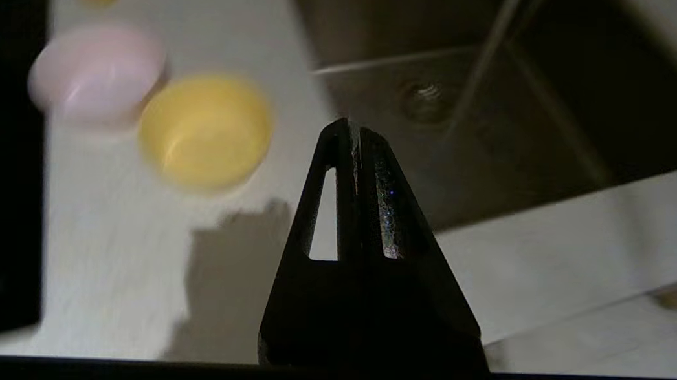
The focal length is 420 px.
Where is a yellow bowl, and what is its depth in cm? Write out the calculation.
Location: (205, 119)
Edges: (139, 133), (271, 133)
Size in the image = 271 - 139 = 132 px
Real size ≈ 12.8 cm
Distance from the camera = focal length × real size / size in the image = 420 × 12.8 / 132 = 40.7 cm
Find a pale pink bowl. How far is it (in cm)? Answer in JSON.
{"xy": [96, 77], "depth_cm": 46.7}
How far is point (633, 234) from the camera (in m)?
0.42
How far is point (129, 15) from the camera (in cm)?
52.0
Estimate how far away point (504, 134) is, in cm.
74.7
